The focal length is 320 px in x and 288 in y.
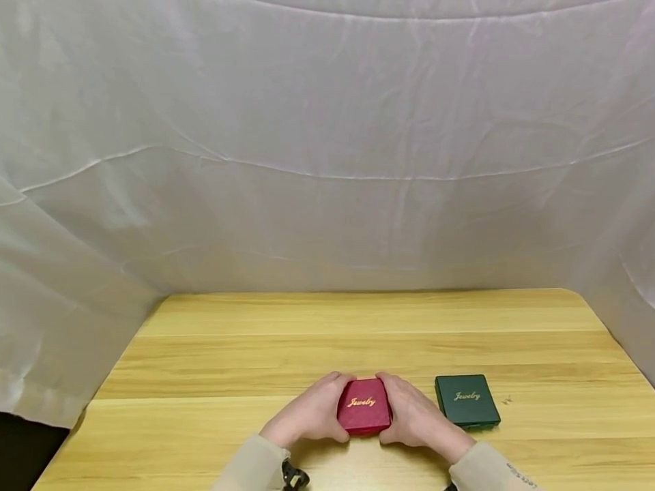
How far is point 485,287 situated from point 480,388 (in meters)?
0.309

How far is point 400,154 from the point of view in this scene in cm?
49.1

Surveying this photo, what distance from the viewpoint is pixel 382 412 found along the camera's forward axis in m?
0.520

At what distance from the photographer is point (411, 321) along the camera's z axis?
710mm

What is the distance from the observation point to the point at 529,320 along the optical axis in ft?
2.249

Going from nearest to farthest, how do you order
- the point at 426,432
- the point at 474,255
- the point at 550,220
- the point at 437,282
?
1. the point at 426,432
2. the point at 550,220
3. the point at 474,255
4. the point at 437,282

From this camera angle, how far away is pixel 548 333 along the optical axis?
2.156 feet

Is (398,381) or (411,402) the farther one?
(398,381)

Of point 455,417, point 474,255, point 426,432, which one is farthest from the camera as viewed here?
point 474,255

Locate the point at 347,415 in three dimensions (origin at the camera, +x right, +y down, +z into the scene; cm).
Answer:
(3.4, 30.2, 52.4)

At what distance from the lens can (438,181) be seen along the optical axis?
52.1 cm

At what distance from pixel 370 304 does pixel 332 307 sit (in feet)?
0.298

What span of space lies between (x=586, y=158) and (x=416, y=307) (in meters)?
0.462

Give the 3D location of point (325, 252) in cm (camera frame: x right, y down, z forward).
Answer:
(-0.4, 1.7, 67.9)

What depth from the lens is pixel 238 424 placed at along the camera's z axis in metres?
0.559

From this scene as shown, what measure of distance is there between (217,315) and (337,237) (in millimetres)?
352

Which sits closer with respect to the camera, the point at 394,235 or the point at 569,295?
the point at 394,235

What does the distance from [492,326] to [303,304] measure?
43.7cm

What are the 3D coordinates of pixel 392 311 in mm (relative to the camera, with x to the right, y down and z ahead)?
(152, 169, 740)

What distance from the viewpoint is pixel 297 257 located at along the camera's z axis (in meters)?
0.695

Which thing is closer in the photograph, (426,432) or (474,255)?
(426,432)

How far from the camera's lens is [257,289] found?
83.3 cm

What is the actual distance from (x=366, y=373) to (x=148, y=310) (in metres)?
0.505
